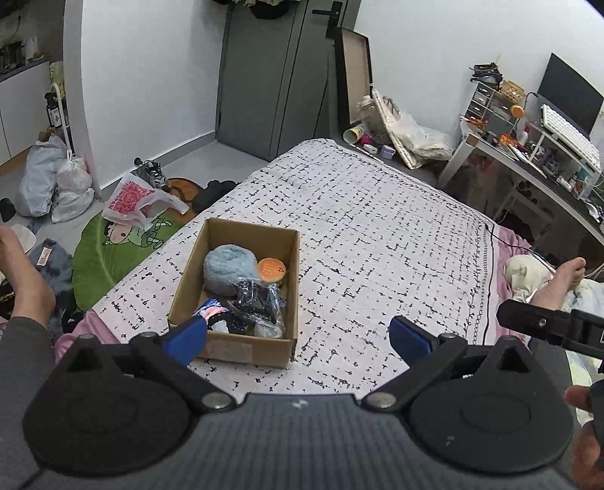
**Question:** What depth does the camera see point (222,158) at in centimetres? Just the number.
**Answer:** 163.3

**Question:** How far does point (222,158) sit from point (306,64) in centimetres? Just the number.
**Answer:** 76.6

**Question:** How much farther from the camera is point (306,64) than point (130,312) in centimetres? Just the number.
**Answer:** 84.5

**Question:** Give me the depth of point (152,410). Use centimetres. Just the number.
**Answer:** 5.0

